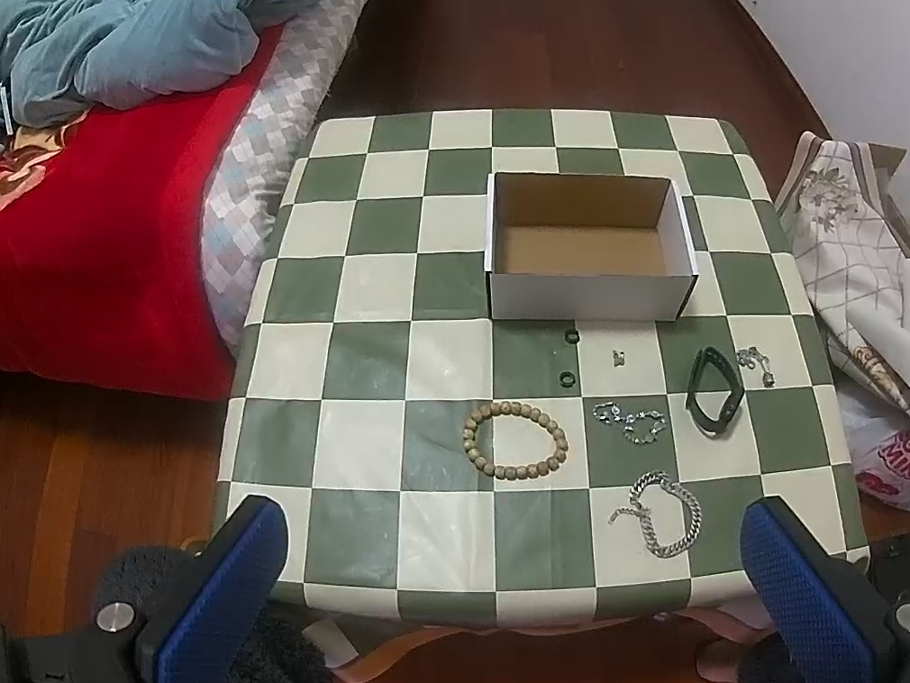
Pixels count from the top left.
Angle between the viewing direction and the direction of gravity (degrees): 31
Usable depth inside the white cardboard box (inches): 2.7
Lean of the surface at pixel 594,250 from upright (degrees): 89
